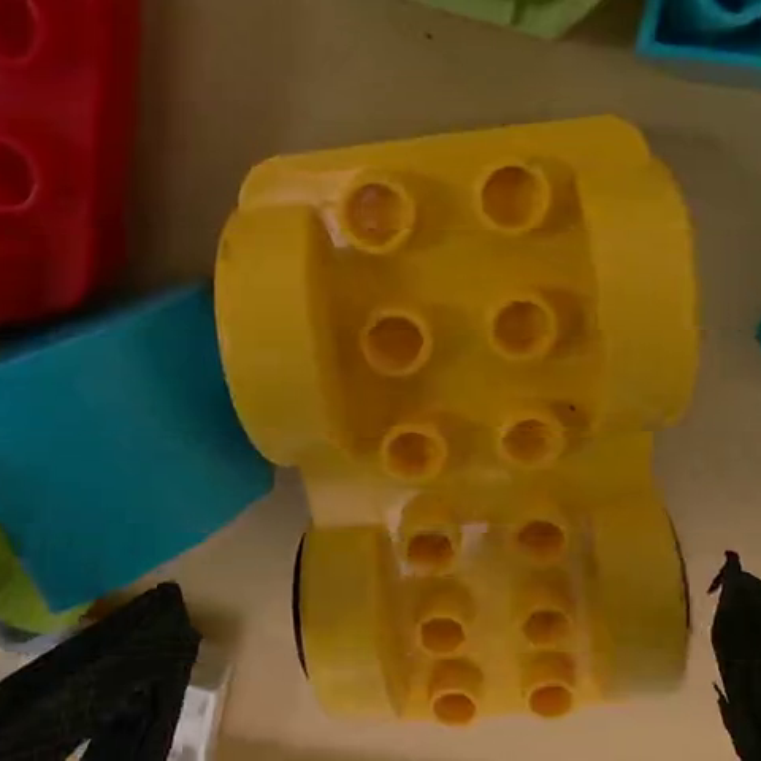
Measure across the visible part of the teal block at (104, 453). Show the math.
Actual size ~ 3.4 cm
Edge pixels: (60, 331), (148, 571)
Size in the image = sqrt((148 - 60)**2 + (571 - 331)**2) = 256 px
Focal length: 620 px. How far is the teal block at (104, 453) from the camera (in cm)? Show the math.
Depth = focal length * actual size / size in the image = 620 * 3.4 / 256 = 8.2 cm
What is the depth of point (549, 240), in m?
0.078
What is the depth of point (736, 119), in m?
0.094
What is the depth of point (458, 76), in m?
0.092
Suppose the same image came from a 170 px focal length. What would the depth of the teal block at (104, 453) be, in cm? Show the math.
Depth = focal length * actual size / size in the image = 170 * 3.4 / 256 = 2.3 cm
